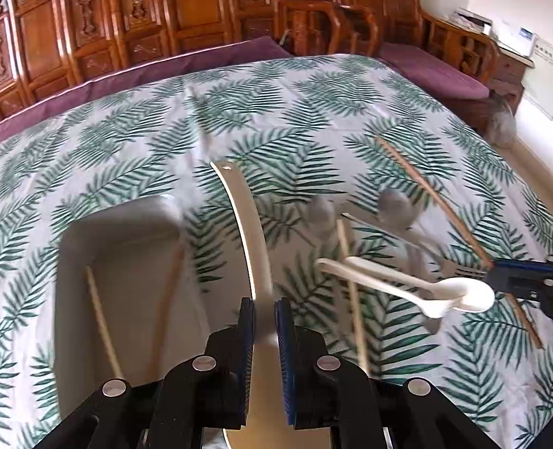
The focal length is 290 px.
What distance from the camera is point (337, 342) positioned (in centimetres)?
22.0

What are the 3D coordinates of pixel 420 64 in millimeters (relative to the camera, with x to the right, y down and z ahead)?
(586, -650, 952)

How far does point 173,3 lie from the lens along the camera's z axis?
88.8 centimetres

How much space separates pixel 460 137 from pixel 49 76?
4.776 ft

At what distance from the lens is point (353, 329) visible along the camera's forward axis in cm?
22.6

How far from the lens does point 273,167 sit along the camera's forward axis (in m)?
0.355

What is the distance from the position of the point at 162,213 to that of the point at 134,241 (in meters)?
0.047

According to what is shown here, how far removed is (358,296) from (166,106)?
0.448m

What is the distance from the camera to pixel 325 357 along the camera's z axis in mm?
80

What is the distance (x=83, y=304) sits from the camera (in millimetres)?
218

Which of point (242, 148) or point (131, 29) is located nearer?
point (242, 148)

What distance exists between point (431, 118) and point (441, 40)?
111.3 centimetres

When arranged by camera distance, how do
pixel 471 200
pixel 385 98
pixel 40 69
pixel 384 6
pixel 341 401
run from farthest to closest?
1. pixel 384 6
2. pixel 40 69
3. pixel 385 98
4. pixel 471 200
5. pixel 341 401

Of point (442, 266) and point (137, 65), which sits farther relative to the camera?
point (137, 65)

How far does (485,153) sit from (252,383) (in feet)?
1.718

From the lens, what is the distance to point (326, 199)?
0.321m

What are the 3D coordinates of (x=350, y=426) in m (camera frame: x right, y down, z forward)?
(0.017, 0.044, 0.052)

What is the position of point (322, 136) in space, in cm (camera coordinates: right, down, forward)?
(6.6, -12.6, 40.2)

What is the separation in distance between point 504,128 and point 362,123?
60.40 inches

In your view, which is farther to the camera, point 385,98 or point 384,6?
point 384,6

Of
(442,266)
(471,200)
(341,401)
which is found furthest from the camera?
(471,200)

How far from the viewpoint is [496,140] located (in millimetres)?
1309

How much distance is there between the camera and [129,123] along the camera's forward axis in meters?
0.441
